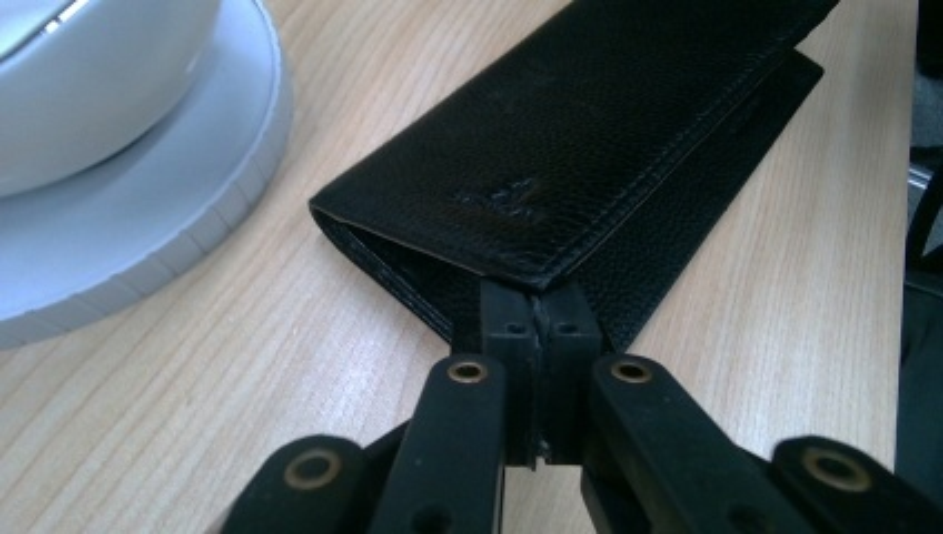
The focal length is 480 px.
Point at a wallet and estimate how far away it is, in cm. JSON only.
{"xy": [563, 176], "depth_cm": 10.6}
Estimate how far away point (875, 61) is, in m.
0.220
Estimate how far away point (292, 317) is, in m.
0.142
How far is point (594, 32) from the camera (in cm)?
17.0
